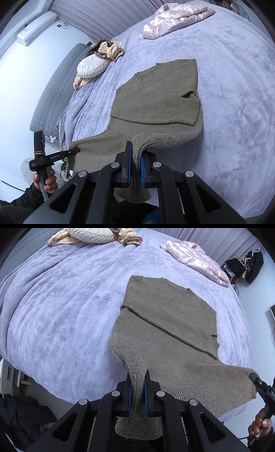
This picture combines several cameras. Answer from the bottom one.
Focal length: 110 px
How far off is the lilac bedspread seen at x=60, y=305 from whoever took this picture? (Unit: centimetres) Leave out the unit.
27.6
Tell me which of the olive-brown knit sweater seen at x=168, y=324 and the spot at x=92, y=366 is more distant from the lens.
olive-brown knit sweater seen at x=168, y=324
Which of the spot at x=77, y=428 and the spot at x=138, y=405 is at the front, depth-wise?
spot at x=77, y=428
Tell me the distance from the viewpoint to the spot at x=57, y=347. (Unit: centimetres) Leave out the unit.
24.0
